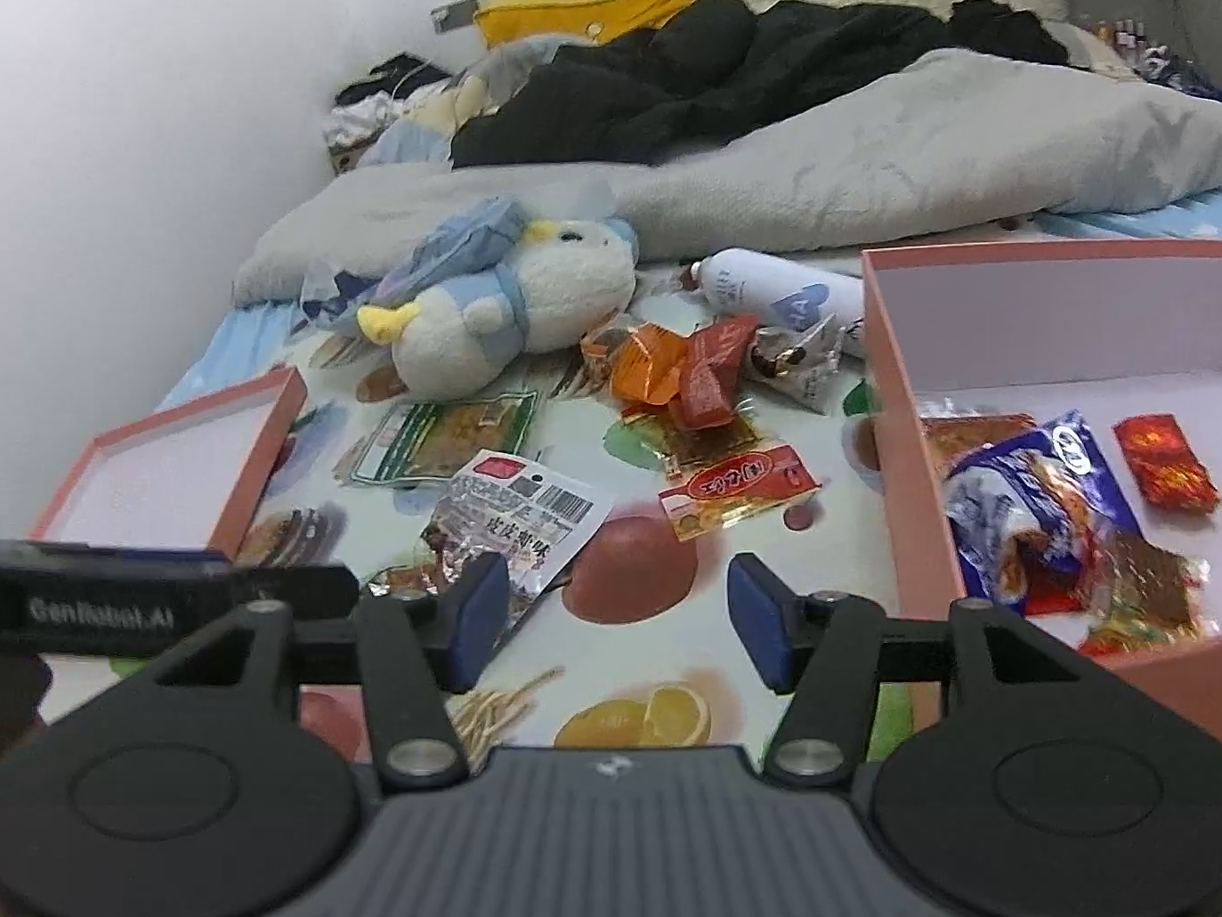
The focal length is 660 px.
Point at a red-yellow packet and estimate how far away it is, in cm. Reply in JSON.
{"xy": [752, 482], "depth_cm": 41.6}
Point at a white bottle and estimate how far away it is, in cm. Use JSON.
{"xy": [787, 294], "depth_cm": 50.6}
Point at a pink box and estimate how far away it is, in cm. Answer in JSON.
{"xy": [1030, 346], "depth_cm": 40.4}
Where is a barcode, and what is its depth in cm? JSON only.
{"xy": [570, 507], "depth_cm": 43.1}
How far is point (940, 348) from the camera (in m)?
0.42
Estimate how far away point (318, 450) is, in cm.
55.5
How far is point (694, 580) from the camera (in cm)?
36.8
